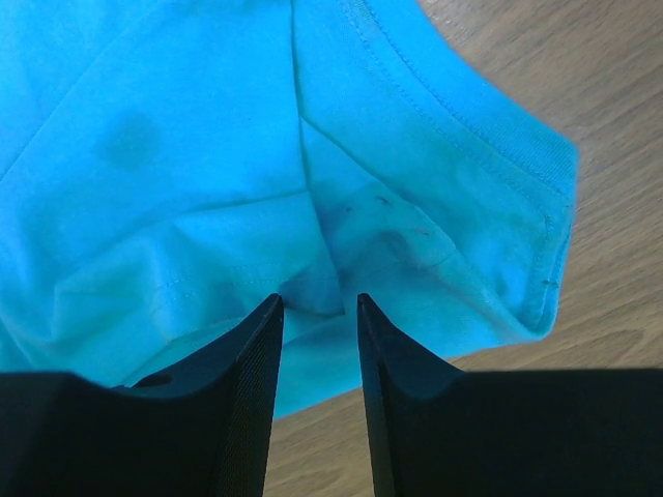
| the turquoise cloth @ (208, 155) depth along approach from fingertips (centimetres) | 4.4 |
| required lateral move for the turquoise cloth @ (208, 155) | left |
